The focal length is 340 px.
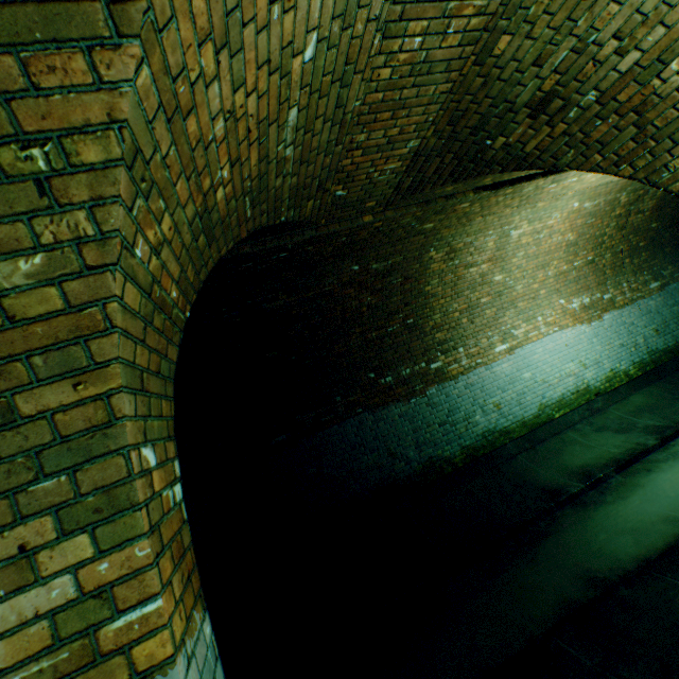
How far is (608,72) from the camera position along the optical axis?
2.55 meters

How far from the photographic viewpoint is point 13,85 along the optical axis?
0.87 m

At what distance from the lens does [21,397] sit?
1016mm

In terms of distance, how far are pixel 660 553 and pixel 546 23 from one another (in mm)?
5194

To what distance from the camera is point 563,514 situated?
16.8 ft

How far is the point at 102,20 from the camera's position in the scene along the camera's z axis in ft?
2.91

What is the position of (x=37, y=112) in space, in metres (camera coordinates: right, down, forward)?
(-0.81, -0.60, 0.91)

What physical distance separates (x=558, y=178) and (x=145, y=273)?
243 inches

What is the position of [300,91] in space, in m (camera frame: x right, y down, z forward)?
(-0.23, -1.48, 2.03)

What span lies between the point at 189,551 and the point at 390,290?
17.7 ft

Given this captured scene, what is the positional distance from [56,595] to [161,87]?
1.59 meters

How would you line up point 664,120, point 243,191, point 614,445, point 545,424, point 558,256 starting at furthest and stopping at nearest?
1. point 558,256
2. point 545,424
3. point 614,445
4. point 664,120
5. point 243,191

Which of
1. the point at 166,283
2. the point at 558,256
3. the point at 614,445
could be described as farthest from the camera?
the point at 558,256

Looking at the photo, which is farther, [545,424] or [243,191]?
[545,424]

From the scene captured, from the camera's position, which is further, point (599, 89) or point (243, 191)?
point (599, 89)

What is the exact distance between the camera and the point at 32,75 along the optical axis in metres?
0.88

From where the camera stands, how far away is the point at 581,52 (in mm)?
2471

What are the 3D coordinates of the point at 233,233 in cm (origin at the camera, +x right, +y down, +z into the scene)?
(-76, -76, 244)

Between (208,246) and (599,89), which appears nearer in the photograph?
(208,246)

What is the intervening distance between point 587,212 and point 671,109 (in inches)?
219

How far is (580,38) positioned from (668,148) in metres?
1.21

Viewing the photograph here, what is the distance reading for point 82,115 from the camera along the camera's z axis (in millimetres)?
941

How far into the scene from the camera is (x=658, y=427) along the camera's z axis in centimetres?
636
